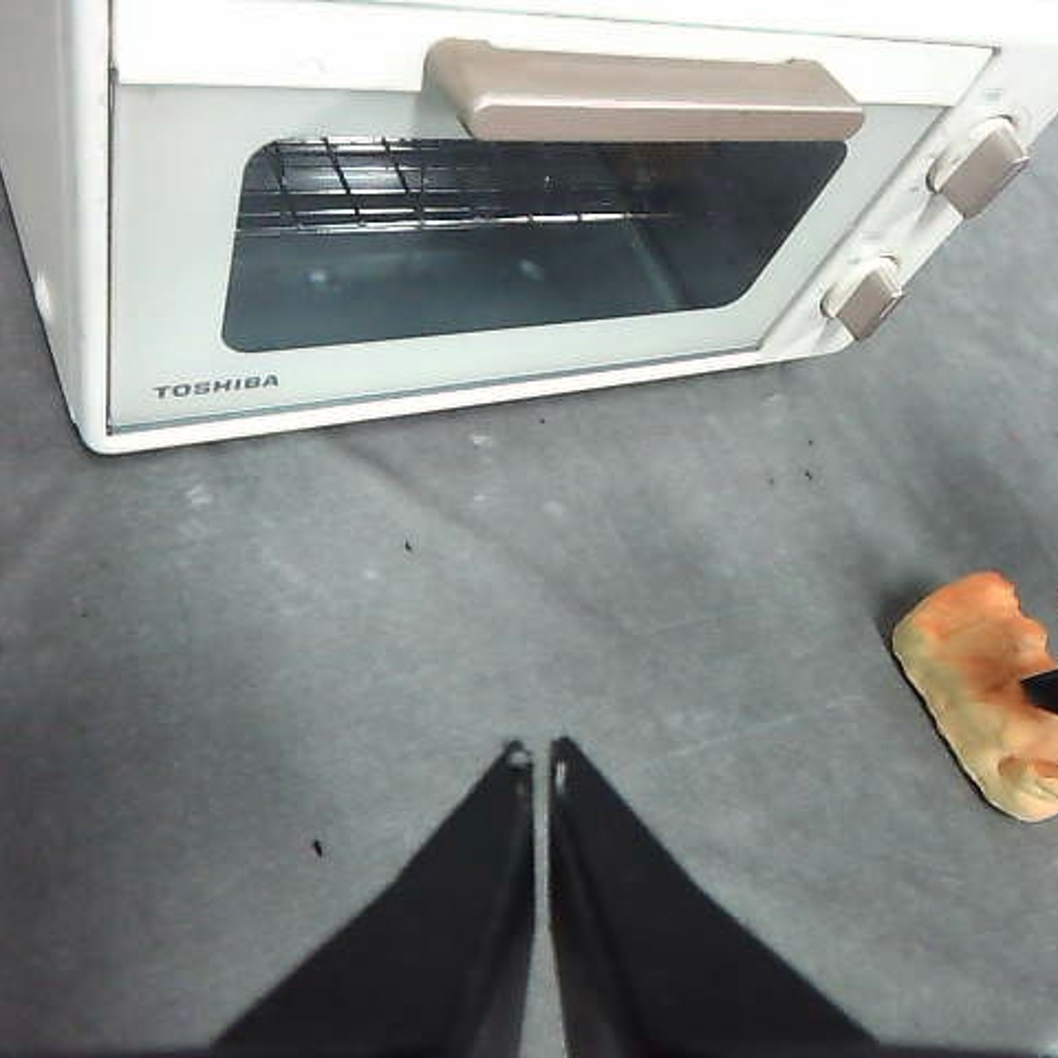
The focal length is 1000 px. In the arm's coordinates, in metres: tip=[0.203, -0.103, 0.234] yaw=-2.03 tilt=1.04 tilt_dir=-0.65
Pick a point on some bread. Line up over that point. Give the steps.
Bread: pixel (1001, 695)
Spot straight below the gripper: (323, 1045)
Error right in the image ≈ 0.254 m
Error up in the image ≈ 0.134 m
Image right, in the arm's axes = (cos(yaw), sin(yaw)) = (cos(-2.03), sin(-2.03)) = (-0.443, -0.896)
Image up, in the arm's axes = (-sin(yaw), cos(yaw)) = (0.896, -0.443)
Move = error right · image right + error up · image up = 0.254 · (-0.443, -0.896) + 0.134 · (0.896, -0.443) = (0.008, -0.287) m
New position = tip + move = (0.203, -0.103) + (0.008, -0.287) = (0.211, -0.390) m
Length of the move = √(0.008² + (-0.287)²) = 0.287 m
Lined up already (within 0.02 m)? 0.287 ≥ 0.02, so no
